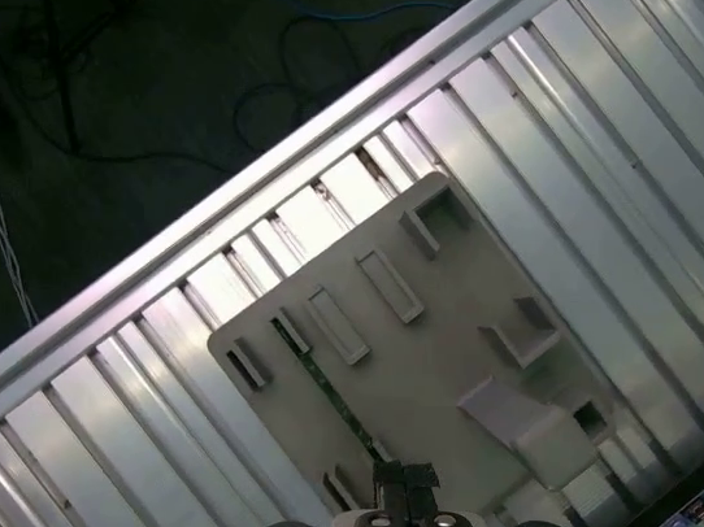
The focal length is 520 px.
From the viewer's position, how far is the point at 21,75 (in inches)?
49.19

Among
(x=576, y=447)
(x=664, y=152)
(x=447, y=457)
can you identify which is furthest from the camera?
(x=664, y=152)

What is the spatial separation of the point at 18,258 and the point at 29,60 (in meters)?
0.469

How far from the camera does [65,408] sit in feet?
1.202

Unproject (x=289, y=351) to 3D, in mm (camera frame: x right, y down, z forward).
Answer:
(-43, 61, 356)

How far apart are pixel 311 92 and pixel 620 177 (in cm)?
97.5

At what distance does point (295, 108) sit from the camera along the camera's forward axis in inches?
48.71

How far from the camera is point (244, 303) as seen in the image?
370 mm

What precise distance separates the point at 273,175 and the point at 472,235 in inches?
5.92

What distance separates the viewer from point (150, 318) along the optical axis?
370 millimetres

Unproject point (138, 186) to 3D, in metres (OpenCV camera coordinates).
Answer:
(-0.498, -0.180, 1.225)

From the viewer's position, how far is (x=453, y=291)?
1.184ft

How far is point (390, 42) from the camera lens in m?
1.252

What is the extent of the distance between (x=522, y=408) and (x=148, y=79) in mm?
1249

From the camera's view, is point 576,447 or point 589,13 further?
point 589,13

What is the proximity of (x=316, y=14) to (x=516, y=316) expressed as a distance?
1.119 m

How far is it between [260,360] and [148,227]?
0.961 m

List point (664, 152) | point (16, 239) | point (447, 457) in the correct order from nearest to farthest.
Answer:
point (447, 457), point (664, 152), point (16, 239)

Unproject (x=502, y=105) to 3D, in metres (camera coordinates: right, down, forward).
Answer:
(0.111, -0.116, 0.380)

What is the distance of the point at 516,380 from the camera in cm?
35.6

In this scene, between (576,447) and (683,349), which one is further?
(683,349)

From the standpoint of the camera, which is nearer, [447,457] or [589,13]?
[447,457]

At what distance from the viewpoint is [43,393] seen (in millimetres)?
364
